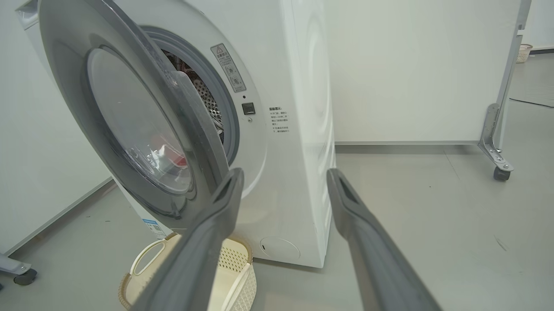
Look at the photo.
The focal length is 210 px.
what depth is point (194, 55) at
[inches] Round it. Number only.
=> 13
In this picture, how far from the camera is point (360, 135) in inches? Round it. Number only.
=> 35
What's the distance to point (365, 216) from the camera position in inches? Round it. Number only.
=> 3
